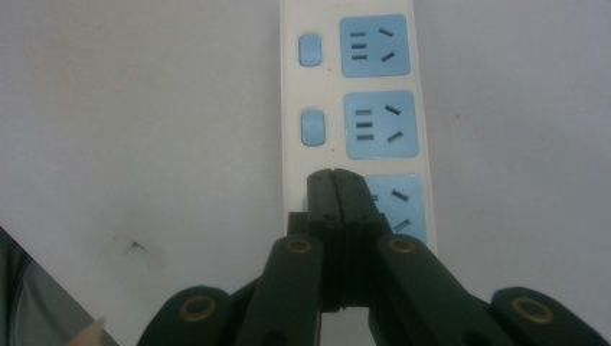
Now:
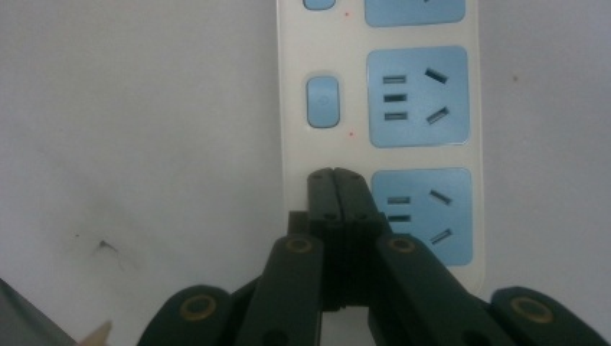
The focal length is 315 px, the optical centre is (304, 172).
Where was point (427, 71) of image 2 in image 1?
[386, 107]
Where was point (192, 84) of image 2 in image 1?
[215, 119]
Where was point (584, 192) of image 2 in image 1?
[518, 201]
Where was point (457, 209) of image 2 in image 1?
[413, 205]
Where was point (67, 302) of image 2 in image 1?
[99, 294]
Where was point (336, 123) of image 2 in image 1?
[322, 142]
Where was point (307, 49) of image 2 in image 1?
[302, 92]
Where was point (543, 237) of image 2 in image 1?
[491, 237]
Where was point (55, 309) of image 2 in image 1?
[88, 301]
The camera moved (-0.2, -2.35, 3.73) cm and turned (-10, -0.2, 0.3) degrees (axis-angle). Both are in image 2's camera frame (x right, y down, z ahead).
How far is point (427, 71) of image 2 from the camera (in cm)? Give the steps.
Same point in image 1: (386, 107)
Lens distortion: small
Without the rotation = (386, 107) rotated by (10, 0.2, -0.3) degrees = (391, 46)
Disparity in x = 391 - 427 = -36 px
Pixels from centre = 391 - 304 = 87 px
Depth = (focal length * move right - pixels from centre * move ahead) / disparity = (315 * (-0.2) - 87 * 3.73) / (-36) = (-63 - 324.51) / (-36) = -387.51 / (-36) = 10.8 cm
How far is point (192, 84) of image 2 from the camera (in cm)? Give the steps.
Same point in image 1: (215, 119)
Lens distortion: small
Without the rotation = (215, 119) rotated by (10, 0.2, -0.3) degrees = (212, 61)
Disparity in y = 61 - 84 = -23 px
Pixels from centre = 61 - 172 = -111 px
Depth = (focal length * move down - pixels from centre * move ahead) / disparity = (315 * (-2.35) - (-111) * 3.73) / (-23) = (-740.25 - (-414.03)) / (-23) = -326.22 / (-23) = 14.2 cm
